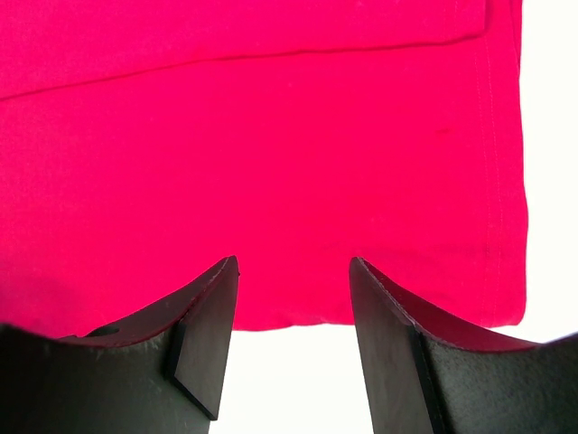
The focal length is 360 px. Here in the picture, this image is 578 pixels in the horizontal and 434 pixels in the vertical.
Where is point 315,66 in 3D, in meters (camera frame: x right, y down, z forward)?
(0.012, -0.101, 0.228)

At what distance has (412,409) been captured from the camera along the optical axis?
7.1cm

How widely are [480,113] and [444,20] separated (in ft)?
0.188

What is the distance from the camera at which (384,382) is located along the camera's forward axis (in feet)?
0.304

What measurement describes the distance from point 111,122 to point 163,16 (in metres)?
0.085

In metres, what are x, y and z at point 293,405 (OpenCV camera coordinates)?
(-0.003, 0.142, 0.274)

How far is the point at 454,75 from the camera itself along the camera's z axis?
210 mm

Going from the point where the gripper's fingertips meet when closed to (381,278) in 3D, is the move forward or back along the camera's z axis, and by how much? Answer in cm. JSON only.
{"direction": "back", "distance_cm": 3.3}

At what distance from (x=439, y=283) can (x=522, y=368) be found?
205 millimetres

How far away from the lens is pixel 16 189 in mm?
295

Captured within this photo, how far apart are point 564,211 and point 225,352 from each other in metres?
0.213

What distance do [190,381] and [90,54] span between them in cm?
26.8

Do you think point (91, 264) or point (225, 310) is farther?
point (91, 264)

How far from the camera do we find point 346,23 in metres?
0.216

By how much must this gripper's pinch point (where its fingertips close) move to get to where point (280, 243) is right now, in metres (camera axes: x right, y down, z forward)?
(-0.010, -0.003, 0.103)

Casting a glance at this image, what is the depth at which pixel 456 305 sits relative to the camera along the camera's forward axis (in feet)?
0.767

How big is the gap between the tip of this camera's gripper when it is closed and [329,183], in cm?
10.3

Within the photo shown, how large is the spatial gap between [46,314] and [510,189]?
37.8 cm

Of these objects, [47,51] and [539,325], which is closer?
[539,325]

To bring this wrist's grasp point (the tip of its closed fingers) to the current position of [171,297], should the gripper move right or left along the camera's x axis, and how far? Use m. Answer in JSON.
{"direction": "left", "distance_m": 0.034}

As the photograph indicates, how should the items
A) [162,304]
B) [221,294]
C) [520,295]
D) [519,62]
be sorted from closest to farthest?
1. [162,304]
2. [221,294]
3. [519,62]
4. [520,295]

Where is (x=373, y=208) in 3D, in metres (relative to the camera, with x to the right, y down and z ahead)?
(0.051, -0.009, 0.235)

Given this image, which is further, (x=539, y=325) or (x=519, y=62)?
(x=539, y=325)

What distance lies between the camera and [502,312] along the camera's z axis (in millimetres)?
228

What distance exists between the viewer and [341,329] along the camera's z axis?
0.256 meters

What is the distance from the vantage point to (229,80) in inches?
9.55

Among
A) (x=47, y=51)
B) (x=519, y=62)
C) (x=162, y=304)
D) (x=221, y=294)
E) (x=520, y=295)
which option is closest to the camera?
(x=162, y=304)
